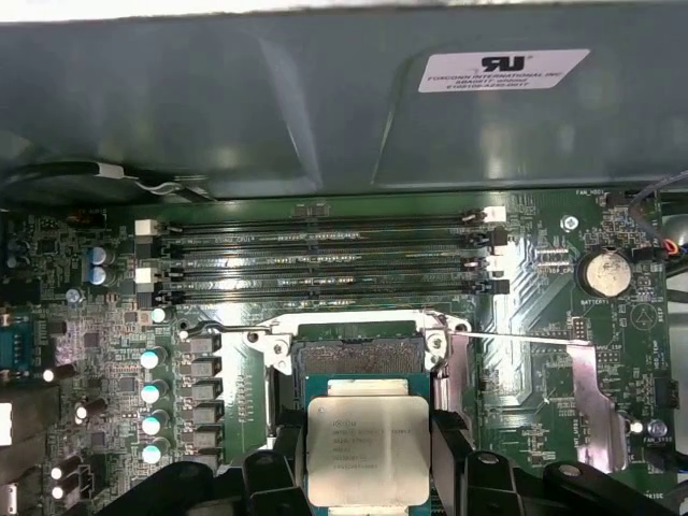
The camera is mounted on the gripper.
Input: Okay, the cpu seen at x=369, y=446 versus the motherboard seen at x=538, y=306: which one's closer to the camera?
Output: the cpu
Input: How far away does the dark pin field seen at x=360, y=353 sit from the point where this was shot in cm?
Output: about 18.8 centimetres
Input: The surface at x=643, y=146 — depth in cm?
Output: about 14.3 centimetres
